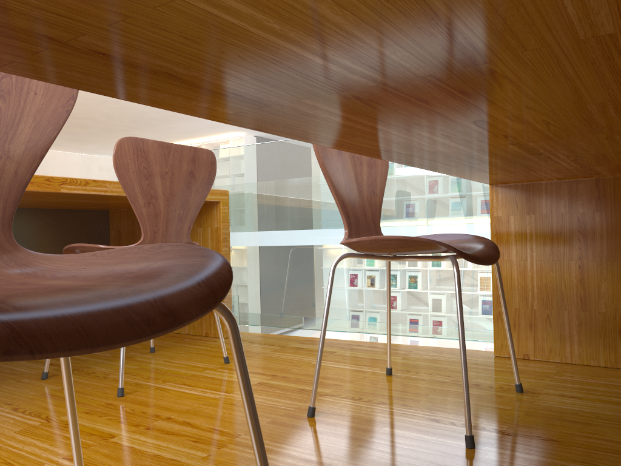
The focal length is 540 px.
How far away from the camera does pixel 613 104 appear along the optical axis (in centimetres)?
65

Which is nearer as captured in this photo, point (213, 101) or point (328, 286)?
point (213, 101)

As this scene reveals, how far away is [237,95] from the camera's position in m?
0.56

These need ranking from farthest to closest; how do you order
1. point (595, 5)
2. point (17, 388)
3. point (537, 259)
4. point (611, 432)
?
point (537, 259) > point (17, 388) > point (611, 432) > point (595, 5)

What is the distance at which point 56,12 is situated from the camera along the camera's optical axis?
348 millimetres

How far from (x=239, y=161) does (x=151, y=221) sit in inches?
32.1

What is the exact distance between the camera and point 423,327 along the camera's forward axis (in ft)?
6.28

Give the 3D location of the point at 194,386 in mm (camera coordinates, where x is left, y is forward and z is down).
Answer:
(320, 1492, 425)

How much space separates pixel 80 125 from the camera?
925cm

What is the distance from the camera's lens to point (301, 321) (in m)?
2.16

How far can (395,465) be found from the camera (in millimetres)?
946

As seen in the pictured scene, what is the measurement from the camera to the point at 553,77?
1.74 ft

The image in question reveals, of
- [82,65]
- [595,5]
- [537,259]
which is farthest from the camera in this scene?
[537,259]

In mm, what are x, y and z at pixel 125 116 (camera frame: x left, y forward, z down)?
(2955, 8606, -1868)

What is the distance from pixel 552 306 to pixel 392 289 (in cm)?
55

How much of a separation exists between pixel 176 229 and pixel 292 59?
1.25 meters

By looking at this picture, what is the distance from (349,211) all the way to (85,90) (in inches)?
33.1

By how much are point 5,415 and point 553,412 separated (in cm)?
127

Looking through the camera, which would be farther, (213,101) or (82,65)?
(213,101)

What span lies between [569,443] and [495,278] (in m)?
0.77

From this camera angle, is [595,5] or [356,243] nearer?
[595,5]

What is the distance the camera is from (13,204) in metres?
0.63

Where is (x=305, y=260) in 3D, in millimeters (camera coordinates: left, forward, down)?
(18, 2145, 110)
